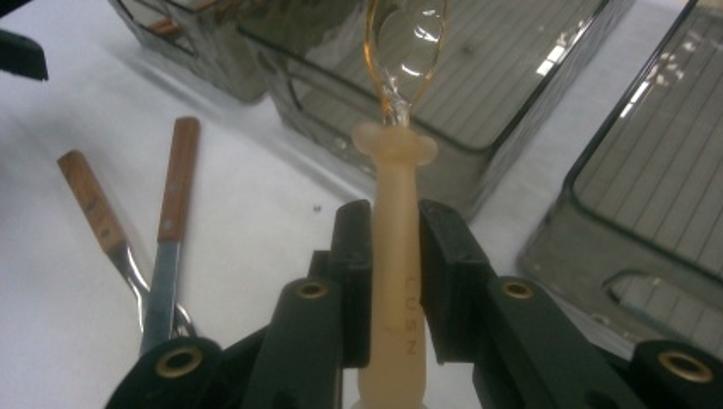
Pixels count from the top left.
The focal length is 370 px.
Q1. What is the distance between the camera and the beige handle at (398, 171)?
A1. Looks like 8.7 cm.

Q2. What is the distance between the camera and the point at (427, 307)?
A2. Looks like 8.0 cm.

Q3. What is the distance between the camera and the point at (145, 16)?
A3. Looks like 26.4 cm.

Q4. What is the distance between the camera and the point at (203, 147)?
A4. Looks like 26.0 cm.

